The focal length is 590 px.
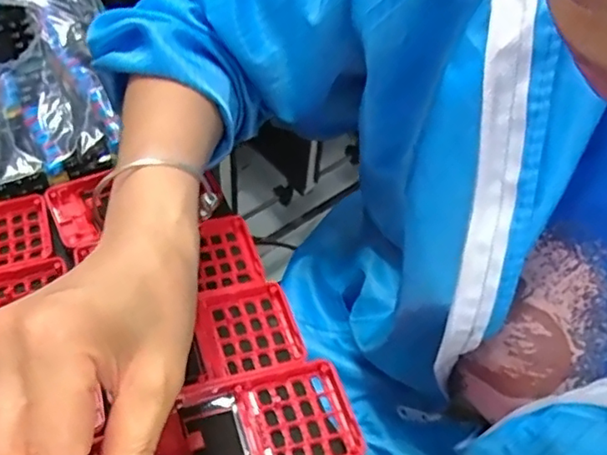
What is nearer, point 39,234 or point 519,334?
point 519,334

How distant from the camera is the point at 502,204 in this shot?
0.244m

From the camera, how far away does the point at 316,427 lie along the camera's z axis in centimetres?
34.9

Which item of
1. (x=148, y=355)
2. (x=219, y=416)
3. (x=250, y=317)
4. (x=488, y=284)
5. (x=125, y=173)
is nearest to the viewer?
(x=148, y=355)

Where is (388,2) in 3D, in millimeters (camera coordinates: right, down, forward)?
(42, -112, 301)

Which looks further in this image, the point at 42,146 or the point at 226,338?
the point at 42,146

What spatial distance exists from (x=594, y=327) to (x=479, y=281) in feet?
0.150

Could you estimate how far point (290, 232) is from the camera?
1.316 m

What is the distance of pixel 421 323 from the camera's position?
1.025 ft

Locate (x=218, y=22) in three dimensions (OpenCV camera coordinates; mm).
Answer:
(-52, -125, 358)

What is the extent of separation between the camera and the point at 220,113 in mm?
366

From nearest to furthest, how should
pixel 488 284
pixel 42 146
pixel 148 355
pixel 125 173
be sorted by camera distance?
pixel 148 355
pixel 488 284
pixel 125 173
pixel 42 146

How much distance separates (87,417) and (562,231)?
0.200 metres

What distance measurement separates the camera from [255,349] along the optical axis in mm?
376

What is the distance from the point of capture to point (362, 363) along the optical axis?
44.1 cm

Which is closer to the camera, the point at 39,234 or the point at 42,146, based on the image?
the point at 39,234

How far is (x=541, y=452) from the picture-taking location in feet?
0.821

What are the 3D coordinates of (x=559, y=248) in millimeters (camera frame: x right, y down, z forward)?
(106, 9, 259)

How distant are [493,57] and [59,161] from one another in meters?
0.353

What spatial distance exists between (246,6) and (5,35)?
1.156ft

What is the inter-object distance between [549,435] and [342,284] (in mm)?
231

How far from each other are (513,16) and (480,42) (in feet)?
0.190

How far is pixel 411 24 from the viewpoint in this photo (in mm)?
307
